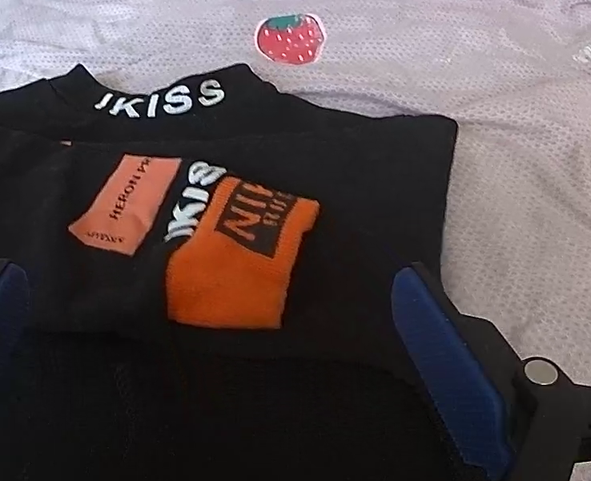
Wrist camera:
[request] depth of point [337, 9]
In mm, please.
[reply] approx. 416 millimeters
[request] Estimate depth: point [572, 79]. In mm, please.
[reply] approx. 341 millimeters
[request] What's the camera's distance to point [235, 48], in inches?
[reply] approx. 15.0 inches
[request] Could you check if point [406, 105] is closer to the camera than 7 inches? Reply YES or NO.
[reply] NO
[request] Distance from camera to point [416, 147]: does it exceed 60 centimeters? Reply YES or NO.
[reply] NO
